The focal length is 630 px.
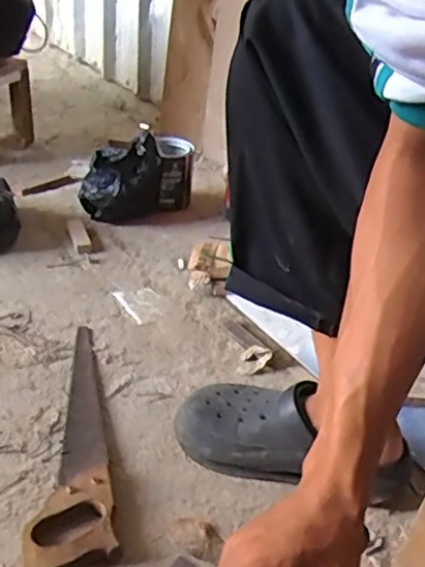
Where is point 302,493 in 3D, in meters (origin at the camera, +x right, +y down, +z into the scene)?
(0.060, 0.139, 0.408)

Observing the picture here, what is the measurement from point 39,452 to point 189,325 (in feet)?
1.069

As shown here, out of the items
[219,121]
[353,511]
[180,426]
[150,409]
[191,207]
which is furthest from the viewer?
[219,121]

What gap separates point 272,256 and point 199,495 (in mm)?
285

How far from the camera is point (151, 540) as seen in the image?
64.0cm

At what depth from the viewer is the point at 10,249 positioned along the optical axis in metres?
1.132

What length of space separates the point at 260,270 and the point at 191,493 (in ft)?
0.869

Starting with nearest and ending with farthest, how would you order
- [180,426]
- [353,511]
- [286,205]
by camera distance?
[353,511]
[286,205]
[180,426]

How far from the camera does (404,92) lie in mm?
388

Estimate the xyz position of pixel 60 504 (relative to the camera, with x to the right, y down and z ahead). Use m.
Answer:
(-0.160, 0.233, 0.652)

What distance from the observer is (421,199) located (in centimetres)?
41.4

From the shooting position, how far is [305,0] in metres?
0.516

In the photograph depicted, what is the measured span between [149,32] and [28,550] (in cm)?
183.5

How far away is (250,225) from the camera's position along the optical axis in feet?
2.102

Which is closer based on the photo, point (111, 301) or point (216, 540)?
point (216, 540)

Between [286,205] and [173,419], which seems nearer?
[286,205]

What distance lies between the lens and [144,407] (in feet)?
2.676

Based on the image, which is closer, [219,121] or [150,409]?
[150,409]

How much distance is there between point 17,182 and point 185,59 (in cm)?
55.5

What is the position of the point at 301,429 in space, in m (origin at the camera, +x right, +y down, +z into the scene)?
(0.098, 0.162, 0.683)

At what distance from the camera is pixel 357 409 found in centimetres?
40.5

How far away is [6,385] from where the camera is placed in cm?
83.3

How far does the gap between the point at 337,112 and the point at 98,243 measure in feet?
2.390
